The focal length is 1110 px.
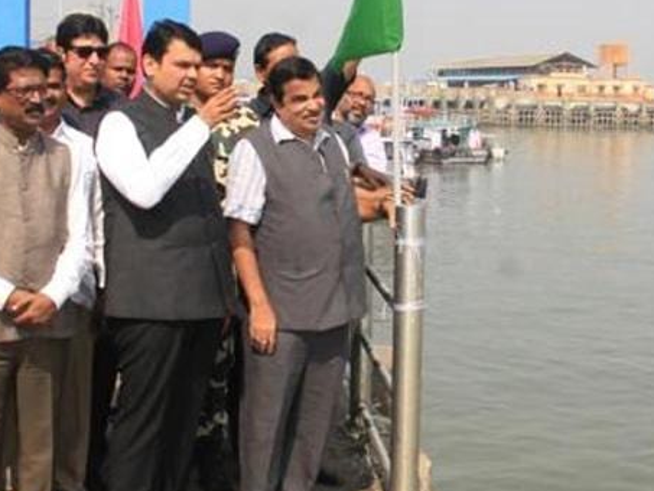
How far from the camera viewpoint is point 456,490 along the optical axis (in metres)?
9.06

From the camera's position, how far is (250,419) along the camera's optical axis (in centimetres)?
371

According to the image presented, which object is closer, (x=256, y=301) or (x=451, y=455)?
(x=256, y=301)

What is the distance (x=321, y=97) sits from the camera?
3.59 meters

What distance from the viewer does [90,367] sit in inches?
142

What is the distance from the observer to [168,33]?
3373mm

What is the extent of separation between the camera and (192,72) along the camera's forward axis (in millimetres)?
3409

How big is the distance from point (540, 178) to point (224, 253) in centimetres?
4132

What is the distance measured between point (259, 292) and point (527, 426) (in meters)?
7.82

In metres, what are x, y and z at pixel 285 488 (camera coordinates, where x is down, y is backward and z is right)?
(0.84, -3.82, -0.14)

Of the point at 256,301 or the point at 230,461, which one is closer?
the point at 256,301

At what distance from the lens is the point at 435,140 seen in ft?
157

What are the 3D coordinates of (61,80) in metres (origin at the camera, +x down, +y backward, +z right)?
(-0.54, -3.63, -0.87)

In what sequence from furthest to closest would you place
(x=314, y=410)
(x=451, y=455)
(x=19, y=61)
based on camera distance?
(x=451, y=455) → (x=314, y=410) → (x=19, y=61)

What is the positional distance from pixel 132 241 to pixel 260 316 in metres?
0.49

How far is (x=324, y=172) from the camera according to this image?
3.62 metres

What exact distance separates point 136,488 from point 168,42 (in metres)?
1.38

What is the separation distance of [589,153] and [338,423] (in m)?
55.8

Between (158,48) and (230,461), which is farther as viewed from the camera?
(230,461)

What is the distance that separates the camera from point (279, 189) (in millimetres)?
3544

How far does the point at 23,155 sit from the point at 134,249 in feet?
1.40

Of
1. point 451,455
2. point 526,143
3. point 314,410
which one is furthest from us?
point 526,143

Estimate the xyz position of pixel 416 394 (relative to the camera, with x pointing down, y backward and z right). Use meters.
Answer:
(0.50, -3.68, 0.30)
